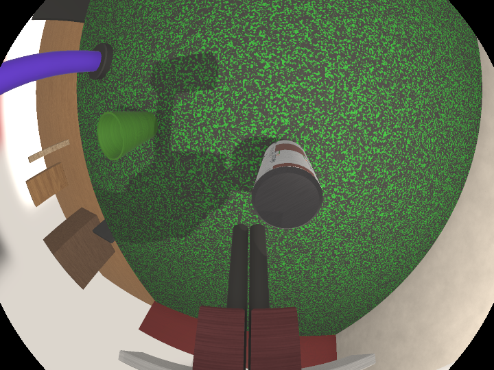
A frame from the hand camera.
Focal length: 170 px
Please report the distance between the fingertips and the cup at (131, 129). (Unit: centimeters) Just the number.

21.7

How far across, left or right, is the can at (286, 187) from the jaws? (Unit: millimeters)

right by 31

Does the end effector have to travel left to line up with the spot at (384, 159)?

no

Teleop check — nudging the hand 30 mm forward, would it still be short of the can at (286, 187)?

yes

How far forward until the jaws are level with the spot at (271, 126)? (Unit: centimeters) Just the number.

17.1

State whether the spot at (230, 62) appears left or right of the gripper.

left

